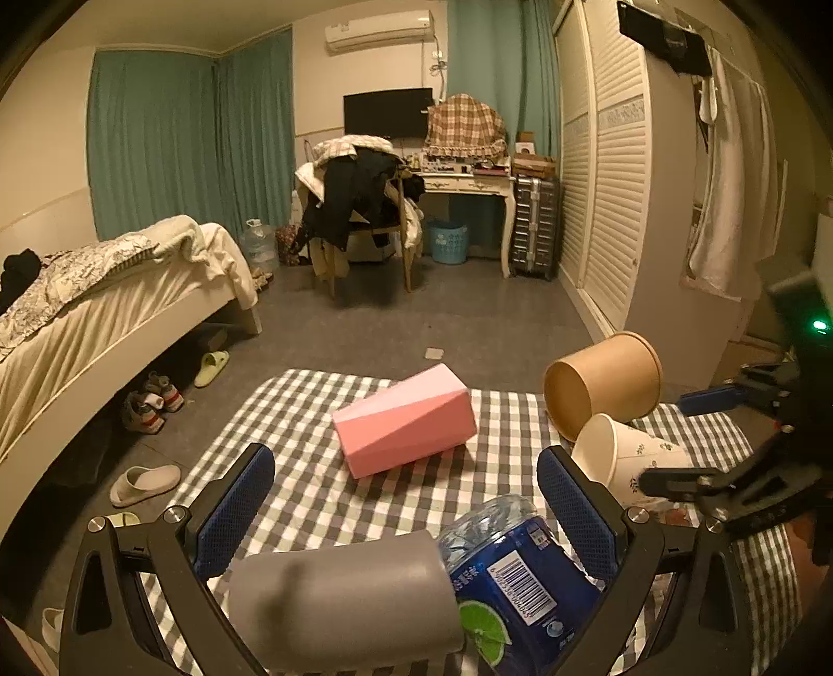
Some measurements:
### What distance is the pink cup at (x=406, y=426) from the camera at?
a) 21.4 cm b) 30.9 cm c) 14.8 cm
a) 21.4 cm

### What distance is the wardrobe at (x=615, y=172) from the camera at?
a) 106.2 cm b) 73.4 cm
a) 106.2 cm

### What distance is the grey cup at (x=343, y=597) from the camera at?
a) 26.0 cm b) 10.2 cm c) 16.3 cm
b) 10.2 cm

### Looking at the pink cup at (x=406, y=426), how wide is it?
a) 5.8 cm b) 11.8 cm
a) 5.8 cm

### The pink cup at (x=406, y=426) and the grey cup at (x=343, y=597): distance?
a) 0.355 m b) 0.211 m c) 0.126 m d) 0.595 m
c) 0.126 m

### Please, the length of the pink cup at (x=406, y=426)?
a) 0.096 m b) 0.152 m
a) 0.096 m

